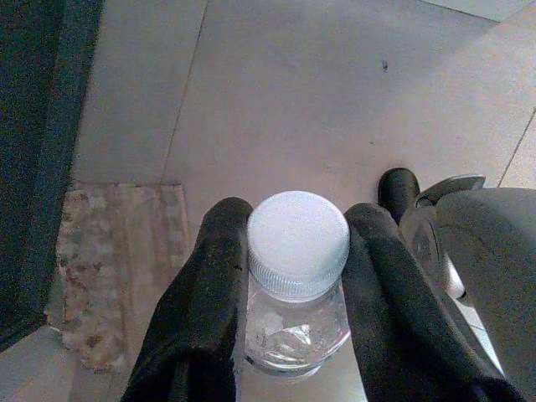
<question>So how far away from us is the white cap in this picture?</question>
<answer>8.4 cm</answer>
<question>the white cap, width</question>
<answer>2.5 cm</answer>
